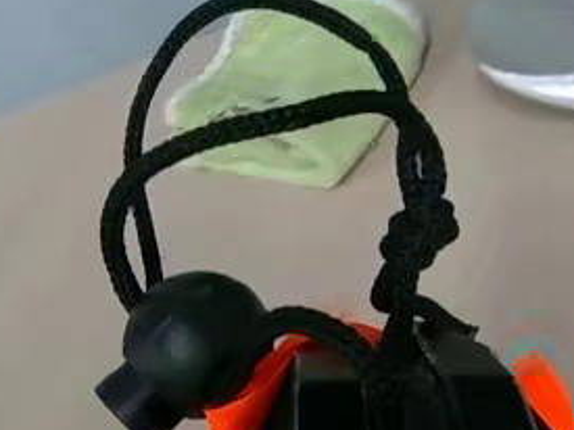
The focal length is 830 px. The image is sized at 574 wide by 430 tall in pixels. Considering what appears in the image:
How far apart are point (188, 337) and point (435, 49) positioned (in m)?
0.432

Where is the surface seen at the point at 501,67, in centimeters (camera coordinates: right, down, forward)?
(10.2, -6.9, 39.3)

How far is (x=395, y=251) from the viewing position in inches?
3.91

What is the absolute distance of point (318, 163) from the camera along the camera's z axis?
0.445 meters

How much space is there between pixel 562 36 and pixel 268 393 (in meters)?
0.333

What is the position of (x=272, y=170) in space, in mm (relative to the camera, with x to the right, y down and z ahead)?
(-8, -25, 479)

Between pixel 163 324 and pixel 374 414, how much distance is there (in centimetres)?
2.2

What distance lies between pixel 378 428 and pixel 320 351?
1.6cm

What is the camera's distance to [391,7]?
1.546 feet

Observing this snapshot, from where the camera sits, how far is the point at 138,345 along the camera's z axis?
0.266 ft

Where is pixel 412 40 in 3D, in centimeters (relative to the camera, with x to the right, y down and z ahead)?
(6.9, -9.6, 46.2)

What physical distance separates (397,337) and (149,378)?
0.028 meters

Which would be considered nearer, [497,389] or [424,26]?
[497,389]

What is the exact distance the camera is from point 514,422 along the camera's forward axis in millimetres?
71

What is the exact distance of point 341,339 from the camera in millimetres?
87

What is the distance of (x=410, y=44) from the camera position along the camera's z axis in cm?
46.0

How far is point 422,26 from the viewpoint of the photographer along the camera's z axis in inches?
18.45

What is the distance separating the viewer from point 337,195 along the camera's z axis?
1.494 feet
